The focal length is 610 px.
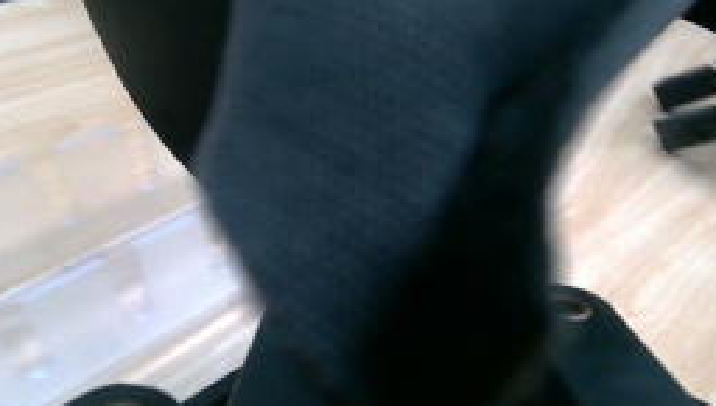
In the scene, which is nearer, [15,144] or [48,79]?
[15,144]

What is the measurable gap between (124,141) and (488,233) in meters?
0.229

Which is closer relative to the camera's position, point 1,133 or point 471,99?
point 471,99

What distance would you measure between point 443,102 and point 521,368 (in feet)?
0.108

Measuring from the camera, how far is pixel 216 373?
0.824 ft

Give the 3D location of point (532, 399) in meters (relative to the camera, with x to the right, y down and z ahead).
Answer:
(0.020, 0.022, 0.069)

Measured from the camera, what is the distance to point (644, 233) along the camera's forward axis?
0.349m

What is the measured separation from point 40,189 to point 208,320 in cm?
9.8

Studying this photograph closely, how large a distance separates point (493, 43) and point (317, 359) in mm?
41

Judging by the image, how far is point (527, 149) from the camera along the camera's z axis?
0.071 meters

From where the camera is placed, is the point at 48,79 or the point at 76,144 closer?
the point at 76,144

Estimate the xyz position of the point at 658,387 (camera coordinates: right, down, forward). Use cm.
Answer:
(3.1, 1.9, 6.3)

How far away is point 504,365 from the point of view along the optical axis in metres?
0.075

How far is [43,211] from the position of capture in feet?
0.903

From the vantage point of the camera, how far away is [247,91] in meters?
0.071

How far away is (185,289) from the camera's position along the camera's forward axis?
24.7cm

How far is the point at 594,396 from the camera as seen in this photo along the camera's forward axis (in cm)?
6.2
